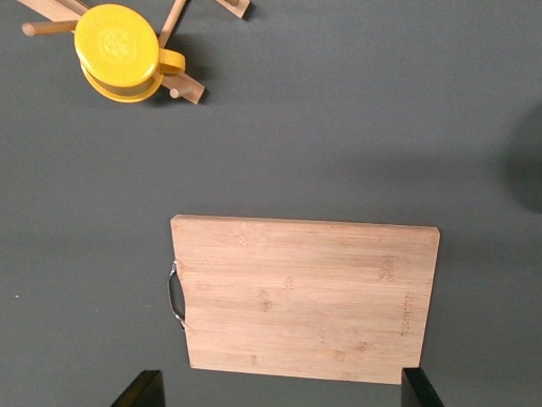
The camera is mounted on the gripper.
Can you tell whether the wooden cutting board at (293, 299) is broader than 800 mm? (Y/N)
N.

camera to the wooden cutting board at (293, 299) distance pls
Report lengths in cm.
~53.5 cm.

